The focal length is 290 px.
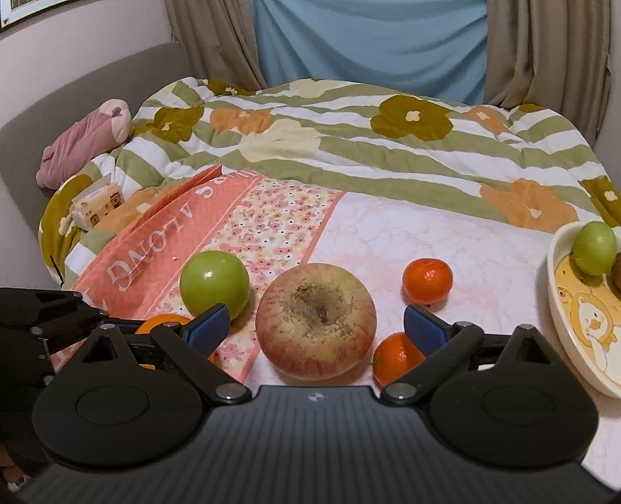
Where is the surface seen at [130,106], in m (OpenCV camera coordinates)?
(-0.782, -0.572, 0.956)

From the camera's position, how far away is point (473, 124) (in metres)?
0.696

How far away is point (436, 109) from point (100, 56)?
1.373 metres

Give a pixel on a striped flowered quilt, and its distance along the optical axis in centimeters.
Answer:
(349, 147), 73.2 centimeters

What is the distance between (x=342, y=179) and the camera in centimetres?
67.9

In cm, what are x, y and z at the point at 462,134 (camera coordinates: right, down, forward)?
(40.6, -29.3, 68.5)

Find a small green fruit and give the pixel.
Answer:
[595, 248]

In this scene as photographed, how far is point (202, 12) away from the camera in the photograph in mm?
1035

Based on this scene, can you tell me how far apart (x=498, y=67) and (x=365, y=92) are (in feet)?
1.982

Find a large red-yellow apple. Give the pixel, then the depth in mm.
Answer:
(316, 319), 149 mm

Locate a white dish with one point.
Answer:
[582, 349]

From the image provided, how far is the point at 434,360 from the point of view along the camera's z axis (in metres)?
0.069

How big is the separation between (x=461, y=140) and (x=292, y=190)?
1.915 ft

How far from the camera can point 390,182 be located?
0.638m

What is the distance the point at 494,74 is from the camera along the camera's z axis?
2.928 feet

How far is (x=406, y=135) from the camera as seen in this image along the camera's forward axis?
0.758 meters

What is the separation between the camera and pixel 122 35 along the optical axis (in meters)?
0.863

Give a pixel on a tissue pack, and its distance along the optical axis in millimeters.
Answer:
[97, 205], 588 millimeters

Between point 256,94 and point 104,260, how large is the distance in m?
1.312

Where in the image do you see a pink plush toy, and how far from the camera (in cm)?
(85, 140), 67.9 cm

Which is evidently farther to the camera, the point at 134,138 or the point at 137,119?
the point at 137,119

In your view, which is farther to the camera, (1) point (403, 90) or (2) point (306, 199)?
(1) point (403, 90)

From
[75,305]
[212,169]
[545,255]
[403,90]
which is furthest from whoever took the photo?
[403,90]
